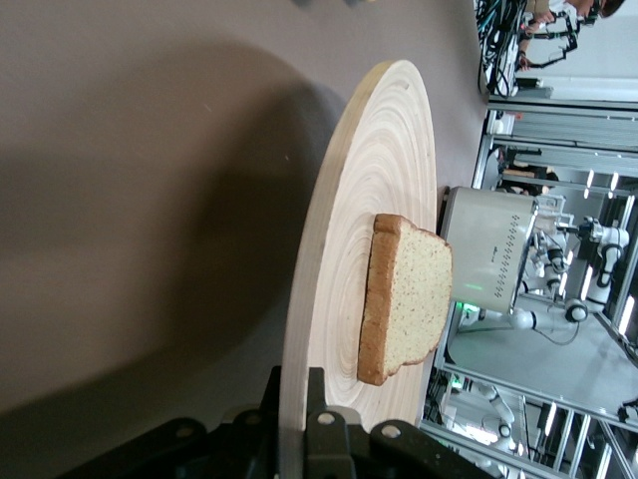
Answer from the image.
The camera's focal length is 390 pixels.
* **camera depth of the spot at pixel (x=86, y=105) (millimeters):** 117
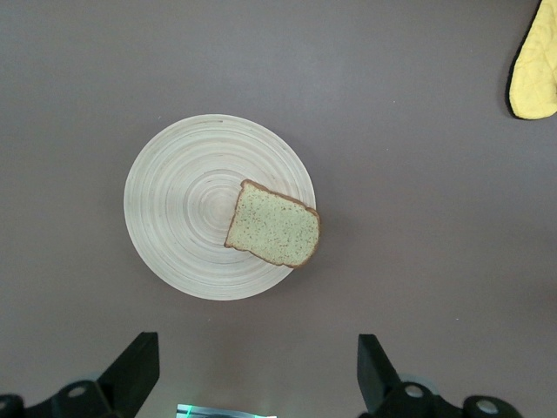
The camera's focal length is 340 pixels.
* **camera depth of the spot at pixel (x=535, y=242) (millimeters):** 592
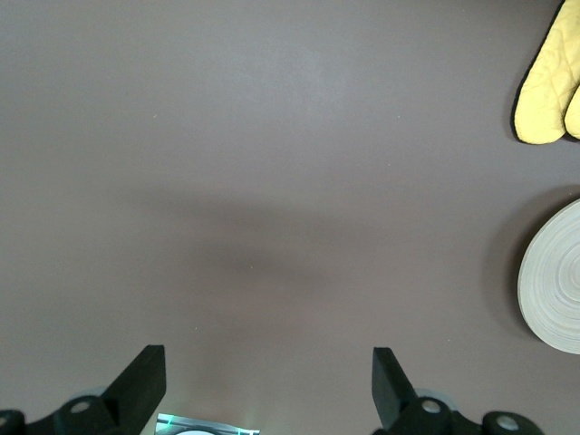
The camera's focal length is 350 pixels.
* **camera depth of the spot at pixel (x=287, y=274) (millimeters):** 598
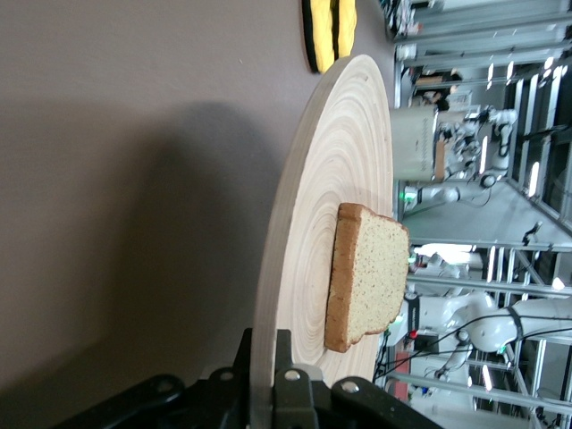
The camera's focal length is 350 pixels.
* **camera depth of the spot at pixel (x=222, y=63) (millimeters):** 252
